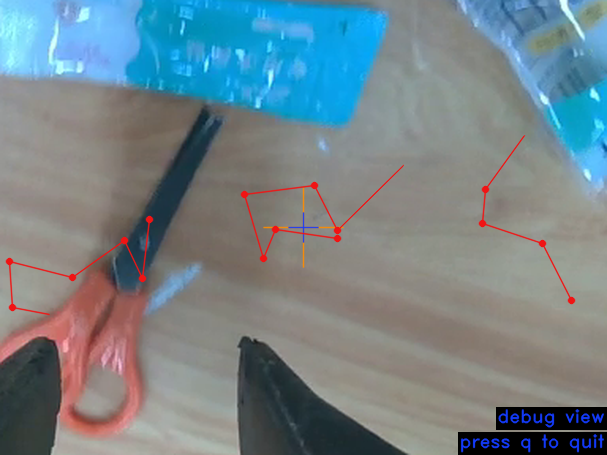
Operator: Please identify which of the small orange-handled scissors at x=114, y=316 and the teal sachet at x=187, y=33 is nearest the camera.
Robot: the teal sachet
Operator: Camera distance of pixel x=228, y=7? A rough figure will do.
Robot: 13 centimetres
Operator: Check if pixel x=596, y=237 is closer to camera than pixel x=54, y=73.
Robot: no
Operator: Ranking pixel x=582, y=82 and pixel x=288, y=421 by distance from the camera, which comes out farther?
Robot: pixel x=582, y=82
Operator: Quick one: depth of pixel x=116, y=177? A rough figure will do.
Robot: 15 centimetres
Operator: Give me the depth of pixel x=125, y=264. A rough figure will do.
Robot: 15 centimetres
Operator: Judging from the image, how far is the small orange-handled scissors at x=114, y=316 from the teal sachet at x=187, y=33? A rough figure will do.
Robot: 7 centimetres
